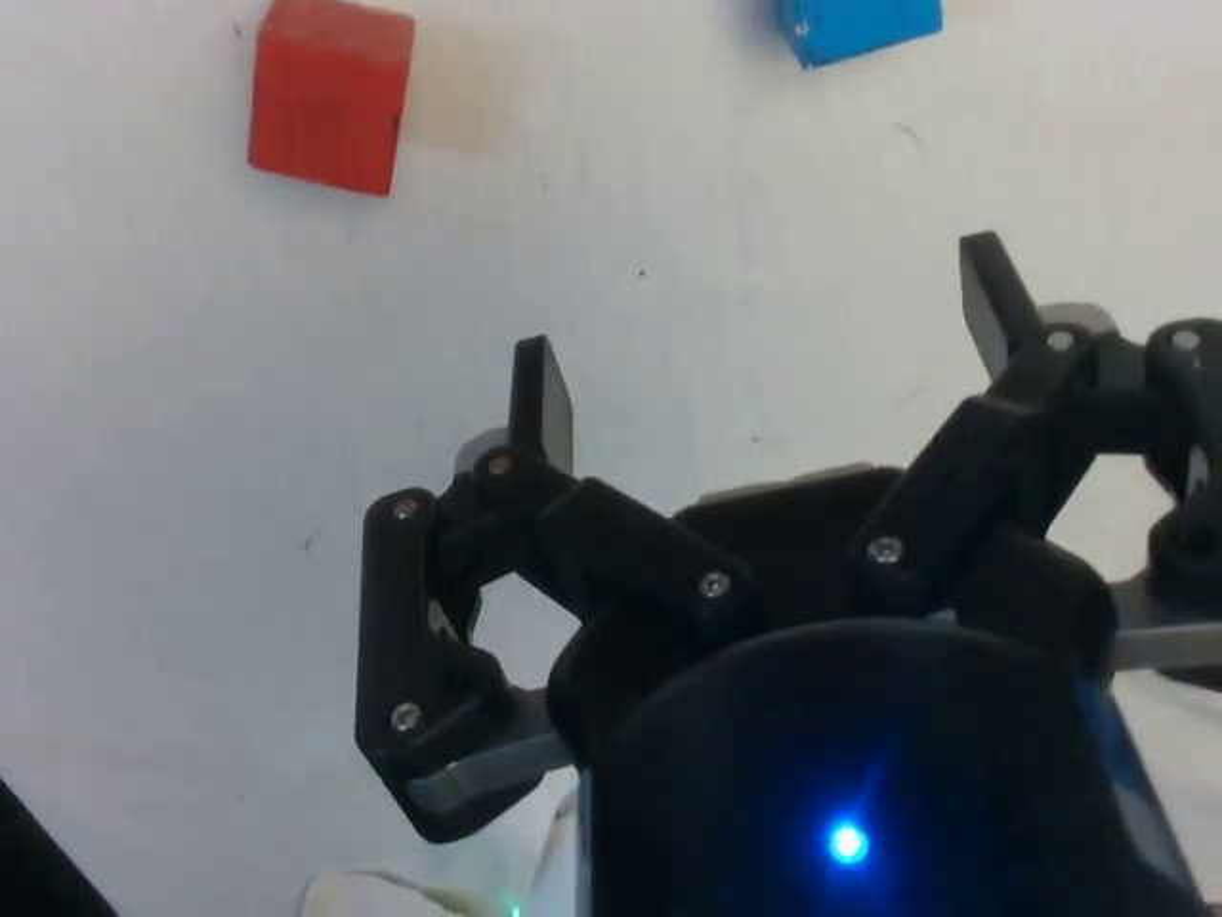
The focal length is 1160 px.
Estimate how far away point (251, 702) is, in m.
0.65
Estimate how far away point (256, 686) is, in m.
0.64
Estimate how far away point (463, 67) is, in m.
0.44
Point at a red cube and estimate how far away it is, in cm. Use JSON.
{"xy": [333, 62], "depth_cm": 38.4}
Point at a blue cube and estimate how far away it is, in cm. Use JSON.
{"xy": [829, 37], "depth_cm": 38.9}
